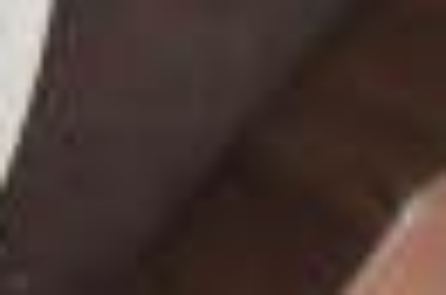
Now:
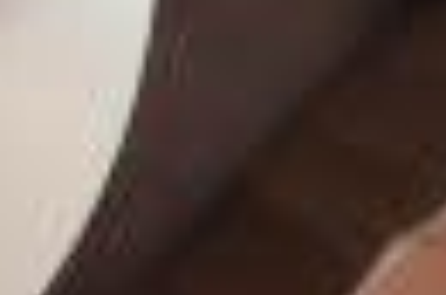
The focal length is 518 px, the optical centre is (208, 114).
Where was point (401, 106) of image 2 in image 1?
[411, 51]
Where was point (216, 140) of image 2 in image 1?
[212, 105]
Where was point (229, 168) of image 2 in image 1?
[230, 134]
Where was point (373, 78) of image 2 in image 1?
[380, 26]
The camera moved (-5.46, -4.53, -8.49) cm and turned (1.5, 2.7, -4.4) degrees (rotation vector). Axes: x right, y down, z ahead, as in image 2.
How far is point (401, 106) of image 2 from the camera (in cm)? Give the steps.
In image 1: (411, 51)
Lens distortion: too large to triangulate
Depth by eye ~ 97.3 cm
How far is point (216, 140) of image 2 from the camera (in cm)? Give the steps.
In image 1: (212, 105)
Lens distortion: small
With the camera's turn undone = (212, 105) rotated by (-1.5, -2.7, 4.4) degrees = (188, 118)
Disparity in x = 188 - 216 = -28 px
Pixels from centre = 188 - 208 = -20 px
Depth = (focal length * move right - pixels from centre * move ahead) / disparity = (518 * (-5.46) - (-20) * (-8.49)) / (-28) = (-2828.28 - 169.8) / (-28) = -2998.08 / (-28) = 107.1 cm
